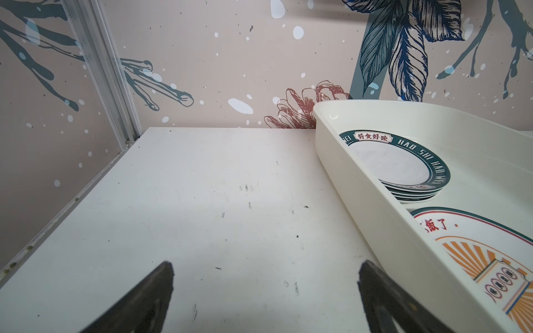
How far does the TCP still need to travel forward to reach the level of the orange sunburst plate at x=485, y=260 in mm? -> 76
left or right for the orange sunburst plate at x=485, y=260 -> right
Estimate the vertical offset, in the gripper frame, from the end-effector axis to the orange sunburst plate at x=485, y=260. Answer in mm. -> 95 down
